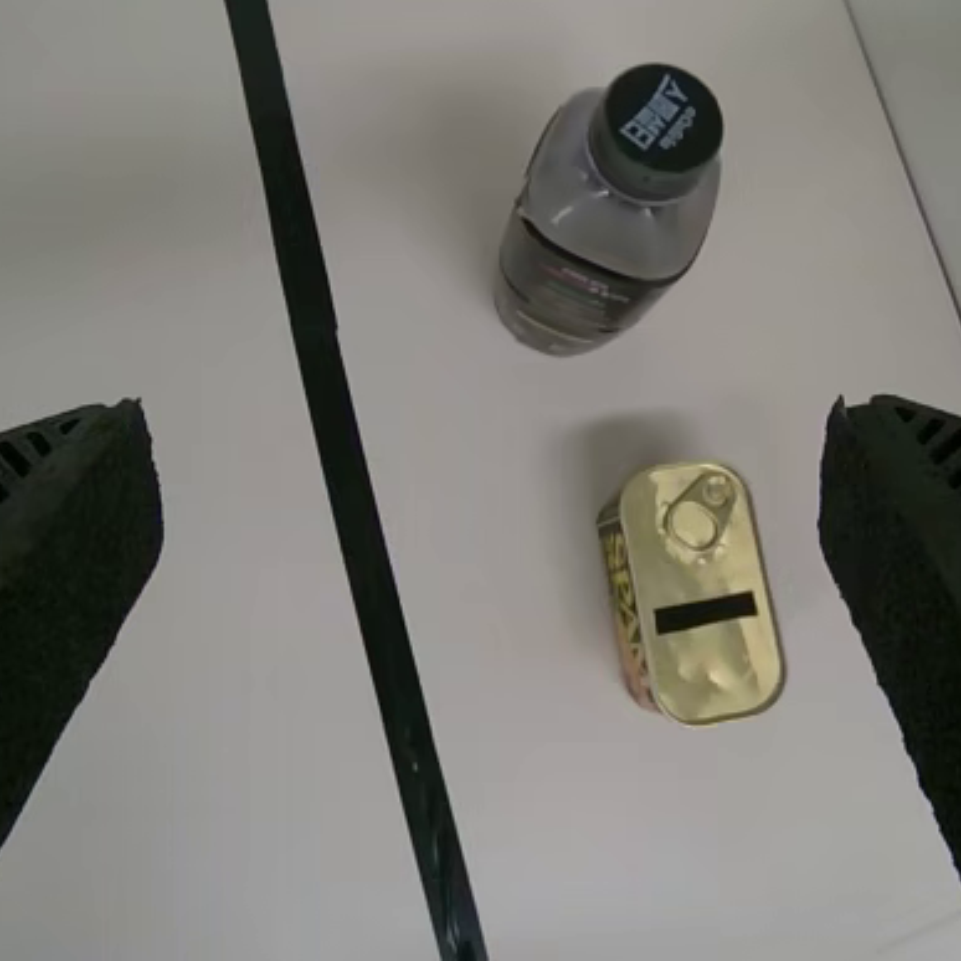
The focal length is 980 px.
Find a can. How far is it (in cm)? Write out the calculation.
Position in the image: (684, 552)
Opposite edges: (663, 465), (714, 721)
Size in pixels = √((714 − 663)² + (721 − 465)²) = 261 px
Physical size ≈ 9.9 cm
Distance from the camera = focal length × physical size ÷ size in pixels = 980 × 9.9 ÷ 261 = 37.2 cm
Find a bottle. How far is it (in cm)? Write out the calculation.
Position in the image: (612, 217)
Opposite edges: (526, 179), (701, 243)
Size in pixels = √((701 − 526)² + (243 − 179)²) = 186 px
Physical size ≈ 6.3 cm
Distance from the camera = focal length × physical size ÷ size in pixels = 980 × 6.3 ÷ 186 = 33.2 cm
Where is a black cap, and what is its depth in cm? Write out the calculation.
Position in the image: (654, 135)
Opposite edges: (626, 193), (686, 73)
Size in pixels = √((686 − 626)² + (193 − 73)²) = 134 px
Physical size ≈ 4.2 cm
Distance from the camera = focal length × physical size ÷ size in pixels = 980 × 4.2 ÷ 134 = 30.7 cm
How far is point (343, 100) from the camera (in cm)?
45.8
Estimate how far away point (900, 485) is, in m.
0.10
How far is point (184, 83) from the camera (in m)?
0.45
